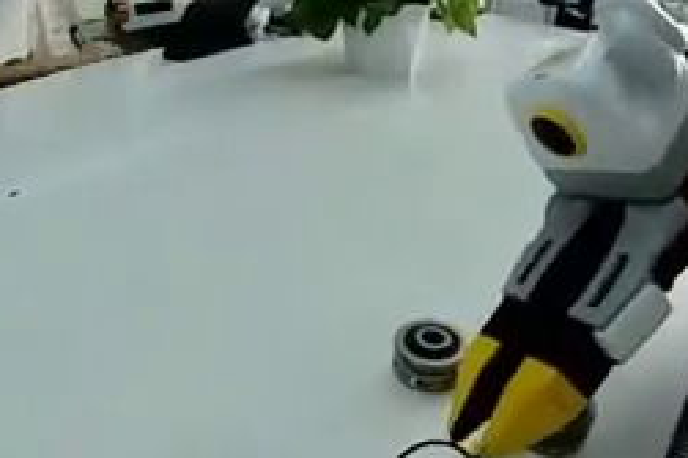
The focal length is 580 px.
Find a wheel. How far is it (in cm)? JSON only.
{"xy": [431, 355], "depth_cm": 30.6}
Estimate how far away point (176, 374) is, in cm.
31.0
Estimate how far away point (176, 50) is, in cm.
104.9
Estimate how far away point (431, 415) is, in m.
0.293
